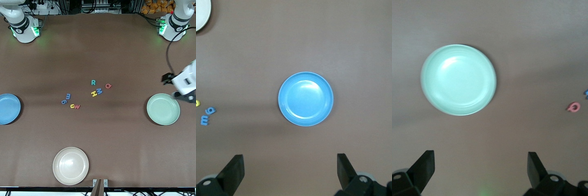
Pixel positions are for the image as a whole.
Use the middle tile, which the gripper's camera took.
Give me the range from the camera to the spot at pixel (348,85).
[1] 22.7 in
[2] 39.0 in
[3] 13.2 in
1
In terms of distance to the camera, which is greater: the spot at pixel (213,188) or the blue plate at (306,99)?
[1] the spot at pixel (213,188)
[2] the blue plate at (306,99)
2
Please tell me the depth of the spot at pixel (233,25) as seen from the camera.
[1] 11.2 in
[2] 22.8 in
2
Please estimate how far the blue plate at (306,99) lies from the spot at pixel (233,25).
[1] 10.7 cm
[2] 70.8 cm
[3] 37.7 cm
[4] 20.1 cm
3
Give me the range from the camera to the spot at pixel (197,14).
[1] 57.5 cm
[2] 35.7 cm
1
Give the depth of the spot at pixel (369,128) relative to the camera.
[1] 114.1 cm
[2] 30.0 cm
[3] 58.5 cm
3
